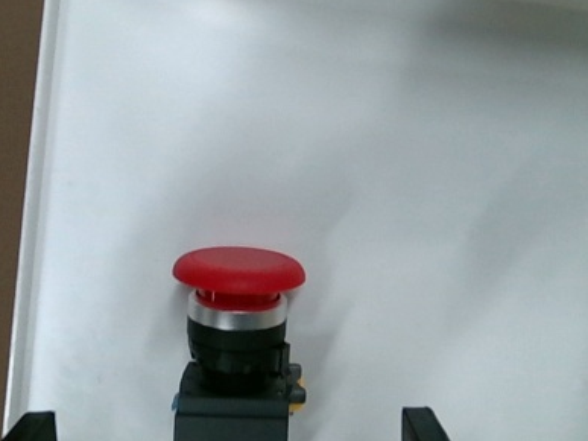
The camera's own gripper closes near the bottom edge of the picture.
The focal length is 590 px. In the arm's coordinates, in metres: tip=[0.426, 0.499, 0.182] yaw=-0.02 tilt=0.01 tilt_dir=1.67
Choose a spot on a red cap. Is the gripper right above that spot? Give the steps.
Red cap: pixel (236, 279)
Where the gripper would land: (229, 420)
Gap right in the image ≈ 0.003 m
Gap up in the image ≈ 0.039 m
Image right, in the arm's axes = (cos(yaw), sin(yaw)) = (cos(-0.02), sin(-0.02)) = (1.000, -0.020)
Image up, in the arm's axes = (-sin(yaw), cos(yaw)) = (0.020, 1.000)
Move = gap right × image right + gap up × image up = 0.003 × (1.000, -0.020) + 0.039 × (0.020, 1.000) = (0.004, 0.039) m
New position = tip + move = (0.426, 0.499) + (0.004, 0.039) = (0.430, 0.538) m
Length of the move = √(0.004² + 0.039²) = 0.039 m
Lined up (within 0.02 m)? 0.039 ≥ 0.02, so no
